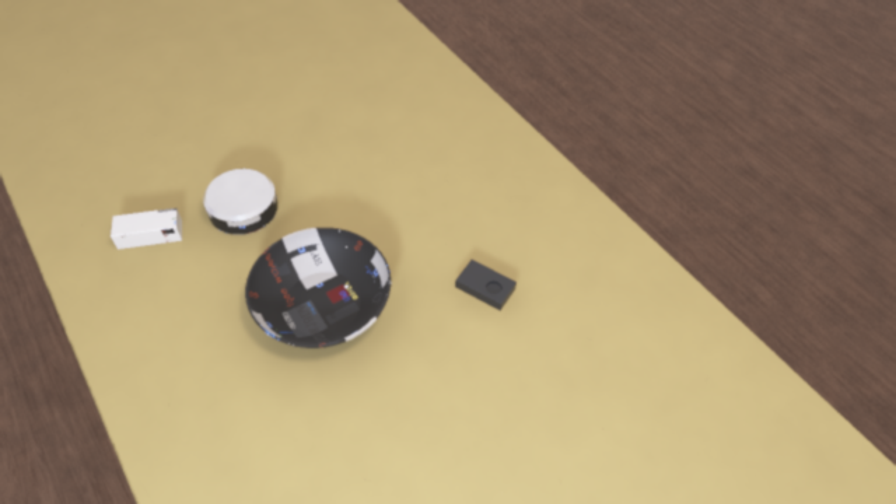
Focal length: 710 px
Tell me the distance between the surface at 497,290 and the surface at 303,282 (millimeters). around 225 mm
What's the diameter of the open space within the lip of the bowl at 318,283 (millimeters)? around 153 mm
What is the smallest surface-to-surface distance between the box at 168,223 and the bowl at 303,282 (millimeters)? around 123 mm
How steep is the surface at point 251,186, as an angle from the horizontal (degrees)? around 0°
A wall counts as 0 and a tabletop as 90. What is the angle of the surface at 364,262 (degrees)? around 43°
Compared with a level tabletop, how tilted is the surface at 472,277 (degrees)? around 1°
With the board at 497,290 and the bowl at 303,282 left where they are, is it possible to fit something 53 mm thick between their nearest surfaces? yep
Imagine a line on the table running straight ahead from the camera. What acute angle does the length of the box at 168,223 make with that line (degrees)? around 77°
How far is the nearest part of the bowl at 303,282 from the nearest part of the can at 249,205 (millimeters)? around 58 mm
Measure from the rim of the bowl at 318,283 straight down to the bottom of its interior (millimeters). around 38 mm
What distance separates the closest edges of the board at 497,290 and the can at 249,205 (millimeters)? around 244 mm
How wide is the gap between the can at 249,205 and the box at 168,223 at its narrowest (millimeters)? around 33 mm
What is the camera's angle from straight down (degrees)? around 37°
